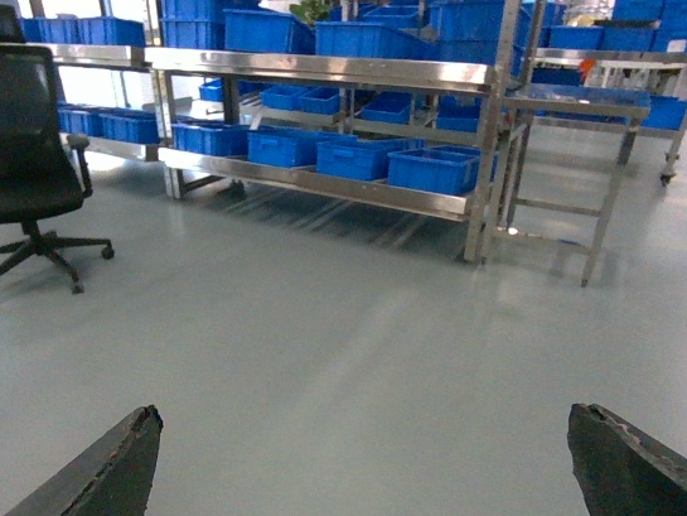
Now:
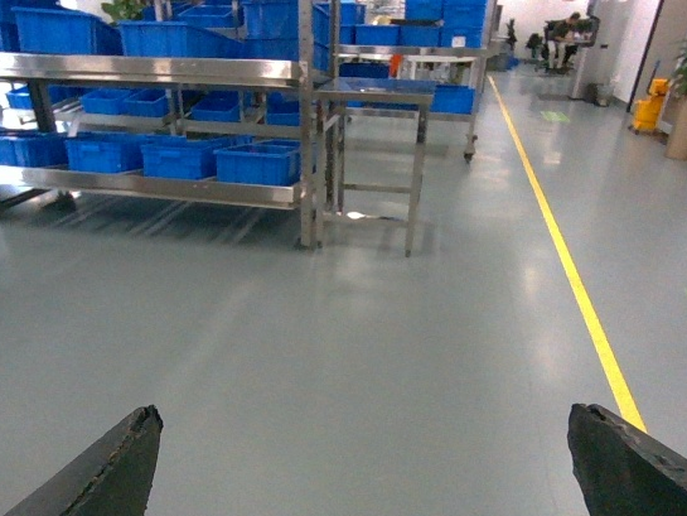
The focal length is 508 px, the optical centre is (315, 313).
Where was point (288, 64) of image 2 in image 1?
[482, 68]
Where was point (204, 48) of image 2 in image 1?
[394, 49]
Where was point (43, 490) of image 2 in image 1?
on the gripper
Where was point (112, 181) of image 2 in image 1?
[283, 174]
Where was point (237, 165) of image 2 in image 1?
[410, 170]
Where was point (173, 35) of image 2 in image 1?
[366, 36]
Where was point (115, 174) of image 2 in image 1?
[288, 168]
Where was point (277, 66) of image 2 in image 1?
[471, 69]
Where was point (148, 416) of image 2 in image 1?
on the gripper
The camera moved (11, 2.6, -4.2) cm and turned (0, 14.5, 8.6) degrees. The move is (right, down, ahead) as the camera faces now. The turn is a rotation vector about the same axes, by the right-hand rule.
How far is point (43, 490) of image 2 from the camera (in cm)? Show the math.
Match in image 1: it moves with the camera, so can't triangulate
Estimated depth ≈ 7.3 cm
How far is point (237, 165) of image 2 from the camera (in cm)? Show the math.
Match in image 1: (410, 170)
Lens distortion: small
With the camera's turn undone = (410, 170) rotated by (0, -14.5, -8.6) degrees = (259, 169)
Shift in x = 259 - 237 = 22 px
Pixels from centre = 259 - 315 = -56 px
Depth = (focal length * move right - pixels from centre * move ahead) / shift = (508 * 11 - (-56) * (-4.2)) / 22 = (5588 - 235.2) / 22 = 5352.8 / 22 = 243.3 cm
